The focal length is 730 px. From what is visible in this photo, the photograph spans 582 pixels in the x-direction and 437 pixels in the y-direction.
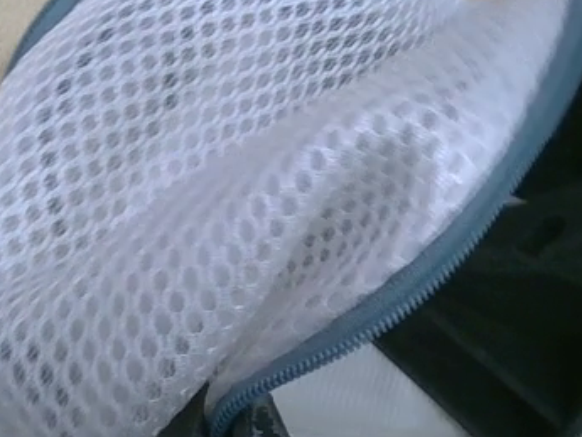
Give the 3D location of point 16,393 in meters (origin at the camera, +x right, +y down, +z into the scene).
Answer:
(-0.051, 0.033, 0.131)

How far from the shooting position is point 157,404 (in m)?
0.120

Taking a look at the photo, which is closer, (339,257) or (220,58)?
(339,257)

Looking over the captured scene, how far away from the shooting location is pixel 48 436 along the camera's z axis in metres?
0.129

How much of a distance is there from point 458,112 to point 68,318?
76 mm

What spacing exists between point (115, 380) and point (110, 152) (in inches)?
2.01

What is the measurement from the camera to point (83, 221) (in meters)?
0.147

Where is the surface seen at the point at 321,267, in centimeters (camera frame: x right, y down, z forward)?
(0.5, 0.8, 11.5)

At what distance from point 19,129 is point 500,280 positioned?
101mm

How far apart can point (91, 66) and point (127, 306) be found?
0.057 metres

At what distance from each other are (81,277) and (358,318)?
0.055 meters

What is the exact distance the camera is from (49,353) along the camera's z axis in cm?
12.9

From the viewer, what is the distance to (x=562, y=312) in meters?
0.142

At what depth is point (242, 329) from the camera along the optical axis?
0.387 ft

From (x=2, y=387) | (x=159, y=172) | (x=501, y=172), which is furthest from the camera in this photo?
(x=159, y=172)

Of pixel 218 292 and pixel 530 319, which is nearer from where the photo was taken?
pixel 218 292

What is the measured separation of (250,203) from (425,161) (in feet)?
0.095

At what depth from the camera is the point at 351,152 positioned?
11.6 cm

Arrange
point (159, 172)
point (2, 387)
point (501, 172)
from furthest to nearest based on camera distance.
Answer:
point (159, 172) > point (2, 387) > point (501, 172)

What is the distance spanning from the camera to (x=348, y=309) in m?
0.110

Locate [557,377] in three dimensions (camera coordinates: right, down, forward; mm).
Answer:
(54, 32, 146)

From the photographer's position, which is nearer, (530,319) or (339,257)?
(339,257)

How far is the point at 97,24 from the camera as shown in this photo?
15.6 cm
